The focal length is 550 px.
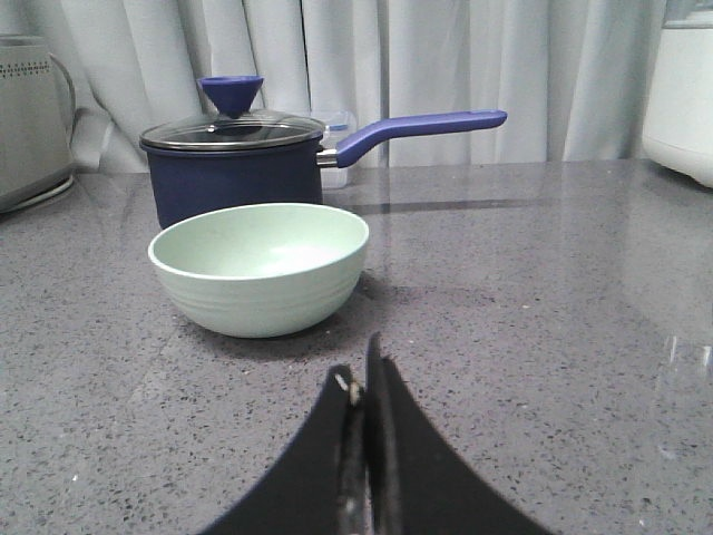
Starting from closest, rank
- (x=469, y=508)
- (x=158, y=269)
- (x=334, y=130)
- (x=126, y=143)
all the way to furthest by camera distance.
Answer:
1. (x=469, y=508)
2. (x=158, y=269)
3. (x=334, y=130)
4. (x=126, y=143)

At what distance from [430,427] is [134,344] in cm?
28.7

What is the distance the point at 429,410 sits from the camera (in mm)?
264

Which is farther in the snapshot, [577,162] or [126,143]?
[126,143]

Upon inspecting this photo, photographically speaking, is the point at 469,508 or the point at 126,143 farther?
the point at 126,143

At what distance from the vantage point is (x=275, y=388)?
0.29 meters

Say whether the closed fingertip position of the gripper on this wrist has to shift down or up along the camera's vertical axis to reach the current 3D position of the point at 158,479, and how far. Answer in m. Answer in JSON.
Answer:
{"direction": "down", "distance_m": 0.061}

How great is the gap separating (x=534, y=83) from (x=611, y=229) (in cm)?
28.6

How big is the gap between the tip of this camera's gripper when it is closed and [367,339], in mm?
214

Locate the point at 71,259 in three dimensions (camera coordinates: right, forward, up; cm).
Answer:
(-23.8, 46.9, -0.4)

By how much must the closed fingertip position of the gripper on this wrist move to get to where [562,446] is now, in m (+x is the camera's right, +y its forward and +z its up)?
(0.087, 0.123, -0.051)

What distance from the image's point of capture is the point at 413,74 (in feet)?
2.30

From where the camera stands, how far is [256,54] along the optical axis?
0.71 m

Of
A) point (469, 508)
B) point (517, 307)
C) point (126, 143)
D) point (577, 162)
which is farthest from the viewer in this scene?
point (126, 143)

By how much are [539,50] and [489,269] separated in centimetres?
39.7

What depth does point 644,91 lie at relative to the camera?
0.71 m

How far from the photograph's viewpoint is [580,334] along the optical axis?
1.067 ft

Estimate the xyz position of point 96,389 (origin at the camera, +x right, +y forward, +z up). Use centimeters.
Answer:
(-13.5, 29.1, -7.1)

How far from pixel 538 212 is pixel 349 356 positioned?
314 mm

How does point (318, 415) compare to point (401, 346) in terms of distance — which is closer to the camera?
point (318, 415)

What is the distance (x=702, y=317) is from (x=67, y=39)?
794 millimetres

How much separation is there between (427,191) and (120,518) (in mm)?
490

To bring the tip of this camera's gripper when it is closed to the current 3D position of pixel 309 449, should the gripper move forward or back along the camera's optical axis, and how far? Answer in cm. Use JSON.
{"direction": "back", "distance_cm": 3.6}

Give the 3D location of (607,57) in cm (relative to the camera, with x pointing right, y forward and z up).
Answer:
(31.6, 68.6, 24.4)

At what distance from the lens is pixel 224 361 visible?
313 mm

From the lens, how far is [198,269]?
1.212ft

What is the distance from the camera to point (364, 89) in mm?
721
